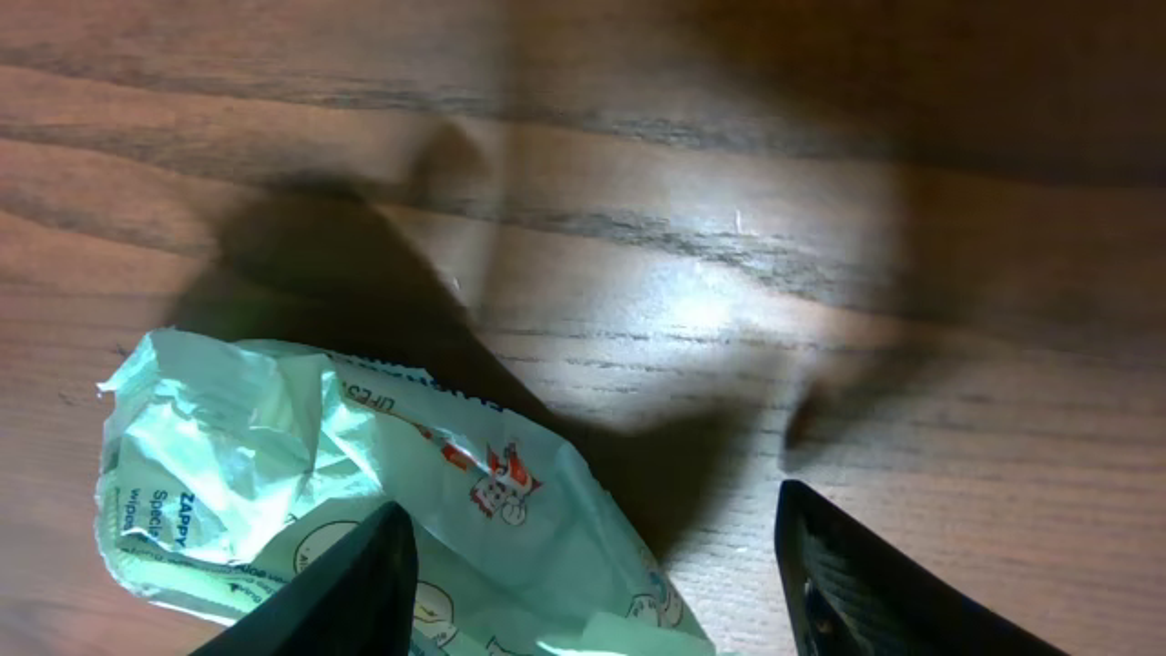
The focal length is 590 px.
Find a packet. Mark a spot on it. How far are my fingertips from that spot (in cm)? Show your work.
Where the fingertips would meet: pixel (576, 542), depth ≈ 9.5 cm
Packet: pixel (367, 476), depth ≈ 8.9 cm
Forward = object depth − fingertip depth = 8.9 − 9.5 = -0.6 cm
Right of the fingertips ≈ -3.2 cm
Down from the fingertips ≈ -1.2 cm
Distance = √(forward² + right² + down²) = √((-0.6)² + (-3.2)² + (-1.2)²) = 3.5 cm
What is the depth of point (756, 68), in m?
0.06
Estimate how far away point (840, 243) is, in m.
0.07
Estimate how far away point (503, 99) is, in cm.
7.3
